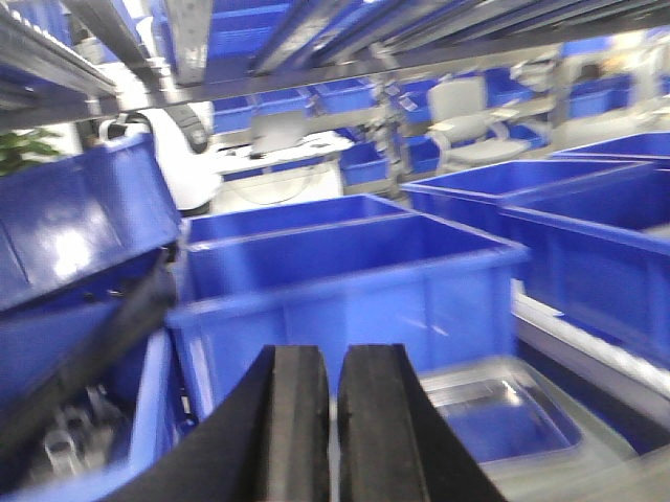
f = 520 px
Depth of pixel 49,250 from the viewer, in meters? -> Pixel 49,250 sits about 0.771 meters away.
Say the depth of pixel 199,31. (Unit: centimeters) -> It's roughly 63.3 centimeters from the lens.
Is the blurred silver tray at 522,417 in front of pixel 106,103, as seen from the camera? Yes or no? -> yes
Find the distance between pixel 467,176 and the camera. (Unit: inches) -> Somewhere near 53.4 inches.
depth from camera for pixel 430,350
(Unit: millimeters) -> 724 millimeters, roughly.
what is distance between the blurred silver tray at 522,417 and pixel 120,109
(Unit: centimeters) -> It's about 91.8 centimeters.
